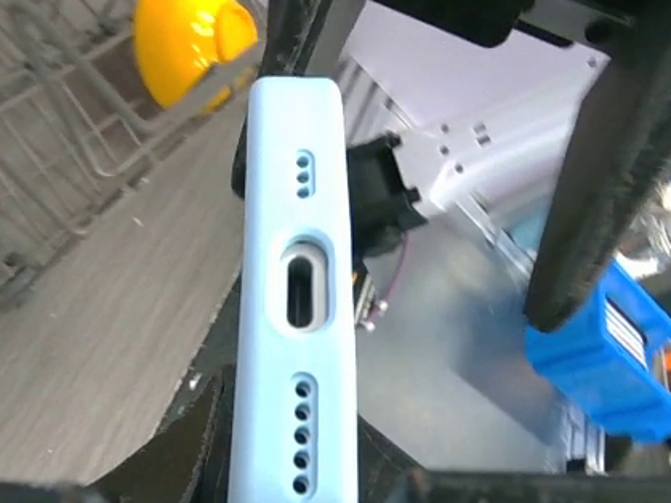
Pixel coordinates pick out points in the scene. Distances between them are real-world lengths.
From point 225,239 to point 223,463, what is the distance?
0.482 meters

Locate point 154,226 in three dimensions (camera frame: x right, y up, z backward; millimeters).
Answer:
(-149, 20, -509)

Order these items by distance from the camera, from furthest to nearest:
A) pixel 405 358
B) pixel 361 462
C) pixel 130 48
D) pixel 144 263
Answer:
1. pixel 405 358
2. pixel 130 48
3. pixel 144 263
4. pixel 361 462

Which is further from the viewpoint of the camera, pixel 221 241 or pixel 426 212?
pixel 221 241

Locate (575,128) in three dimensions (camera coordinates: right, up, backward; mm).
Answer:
(51, 26, -140)

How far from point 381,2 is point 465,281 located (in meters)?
0.658

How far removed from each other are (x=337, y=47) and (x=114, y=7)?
19.09 inches

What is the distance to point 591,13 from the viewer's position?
0.157 metres

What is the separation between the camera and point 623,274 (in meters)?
0.852

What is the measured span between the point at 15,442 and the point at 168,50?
0.291 m

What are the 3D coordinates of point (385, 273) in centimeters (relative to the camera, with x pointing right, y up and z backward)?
(5.3, -2.4, -69.2)

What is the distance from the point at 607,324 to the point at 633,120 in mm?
804

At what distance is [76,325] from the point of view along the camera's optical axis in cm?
43.0

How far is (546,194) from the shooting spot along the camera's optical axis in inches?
33.85

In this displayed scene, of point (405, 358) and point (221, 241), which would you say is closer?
point (221, 241)

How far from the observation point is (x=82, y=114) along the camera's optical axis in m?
0.479

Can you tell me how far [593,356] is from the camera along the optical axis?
76.3cm

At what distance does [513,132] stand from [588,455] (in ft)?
1.817

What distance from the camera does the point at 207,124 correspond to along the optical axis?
598mm

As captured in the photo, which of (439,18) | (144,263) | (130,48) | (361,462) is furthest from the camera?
(130,48)

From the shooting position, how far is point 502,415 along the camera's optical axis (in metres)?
0.742

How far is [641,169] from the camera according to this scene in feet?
0.354

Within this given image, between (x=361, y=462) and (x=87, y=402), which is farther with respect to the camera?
(x=87, y=402)
